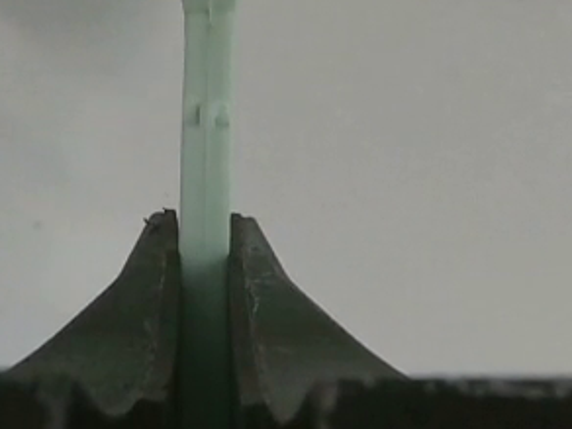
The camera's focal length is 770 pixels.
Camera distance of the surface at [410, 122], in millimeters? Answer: 272 mm
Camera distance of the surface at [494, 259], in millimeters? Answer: 298 mm
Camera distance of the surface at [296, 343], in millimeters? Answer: 86 mm
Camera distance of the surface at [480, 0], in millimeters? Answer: 260 mm
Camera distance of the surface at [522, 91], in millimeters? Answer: 274 mm
